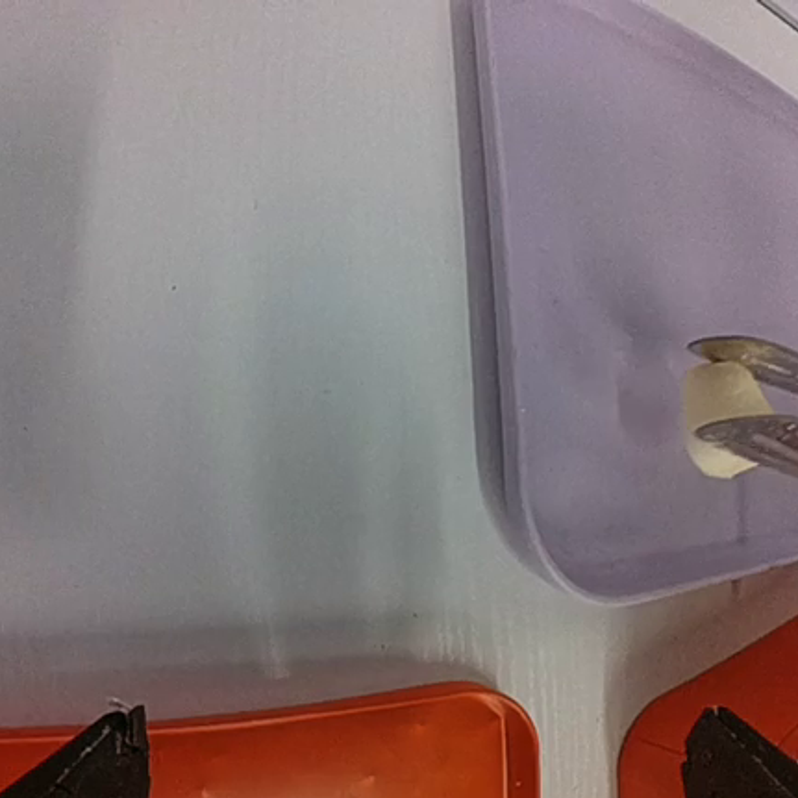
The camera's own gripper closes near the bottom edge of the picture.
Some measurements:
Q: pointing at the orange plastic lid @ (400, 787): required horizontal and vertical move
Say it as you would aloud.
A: Left by zero centimetres, down by five centimetres.
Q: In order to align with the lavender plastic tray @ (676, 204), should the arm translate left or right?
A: Right.
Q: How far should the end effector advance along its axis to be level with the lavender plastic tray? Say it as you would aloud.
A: Sixteen centimetres.
